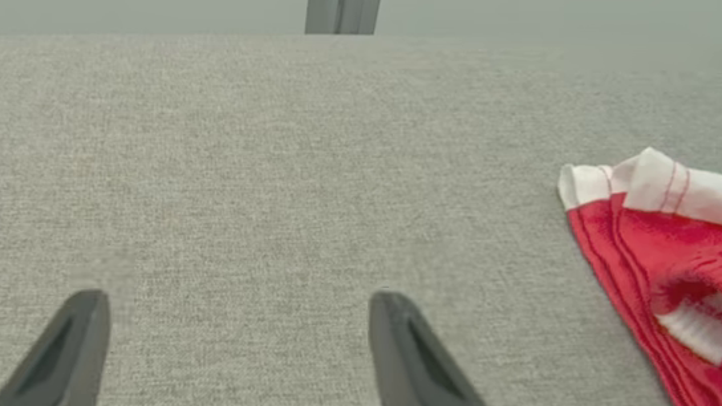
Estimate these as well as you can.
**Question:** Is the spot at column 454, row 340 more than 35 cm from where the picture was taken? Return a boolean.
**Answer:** False

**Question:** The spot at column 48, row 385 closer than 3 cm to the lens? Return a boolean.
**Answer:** False

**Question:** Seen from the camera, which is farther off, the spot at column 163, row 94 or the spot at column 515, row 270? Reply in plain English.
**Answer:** I'd go with the spot at column 163, row 94.

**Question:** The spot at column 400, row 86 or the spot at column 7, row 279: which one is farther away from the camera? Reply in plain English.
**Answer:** My answer is the spot at column 400, row 86.

